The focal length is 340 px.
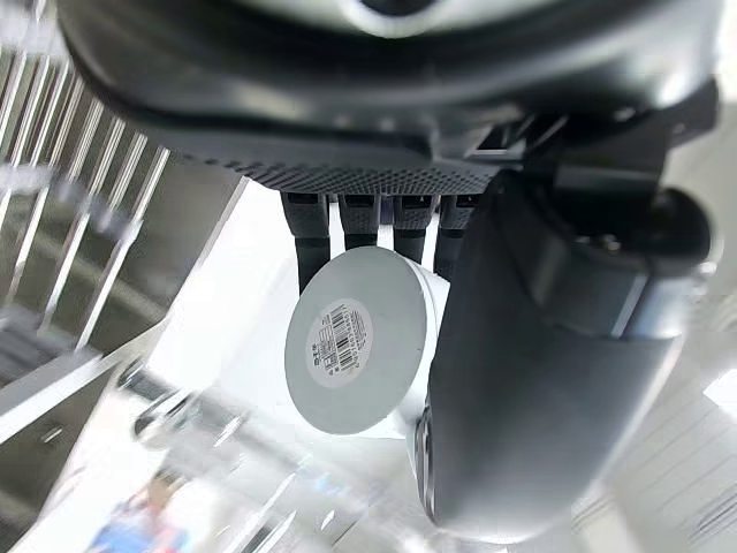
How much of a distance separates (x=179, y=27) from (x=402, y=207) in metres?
0.10

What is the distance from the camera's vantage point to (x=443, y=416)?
0.07 m

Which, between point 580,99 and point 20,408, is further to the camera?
point 20,408

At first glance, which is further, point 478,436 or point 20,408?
point 20,408

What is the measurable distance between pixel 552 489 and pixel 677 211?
0.170 ft

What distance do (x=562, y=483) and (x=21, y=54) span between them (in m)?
0.30

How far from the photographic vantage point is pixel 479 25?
0.04 m

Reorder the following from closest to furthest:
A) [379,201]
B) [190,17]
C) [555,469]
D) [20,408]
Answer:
[190,17], [555,469], [379,201], [20,408]

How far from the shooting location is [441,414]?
7.0 cm

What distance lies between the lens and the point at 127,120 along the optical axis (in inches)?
1.94

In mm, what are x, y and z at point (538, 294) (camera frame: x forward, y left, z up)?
(45, -20, 0)

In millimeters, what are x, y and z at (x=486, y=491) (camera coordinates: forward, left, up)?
(69, -20, -40)

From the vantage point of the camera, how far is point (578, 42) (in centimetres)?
3.6

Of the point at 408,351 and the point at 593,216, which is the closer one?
the point at 593,216

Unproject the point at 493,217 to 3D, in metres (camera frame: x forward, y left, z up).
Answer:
(0.049, -0.015, 0.011)

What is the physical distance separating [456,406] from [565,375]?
22 millimetres

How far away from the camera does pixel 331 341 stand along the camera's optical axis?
11.6 cm

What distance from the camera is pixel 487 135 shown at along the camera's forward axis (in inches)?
2.05

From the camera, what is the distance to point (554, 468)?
6.1cm

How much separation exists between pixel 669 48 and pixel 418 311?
2.86 inches

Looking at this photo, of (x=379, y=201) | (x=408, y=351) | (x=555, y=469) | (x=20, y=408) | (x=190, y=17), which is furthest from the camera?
(x=20, y=408)

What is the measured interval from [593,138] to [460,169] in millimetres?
27

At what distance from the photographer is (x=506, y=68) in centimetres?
3.8
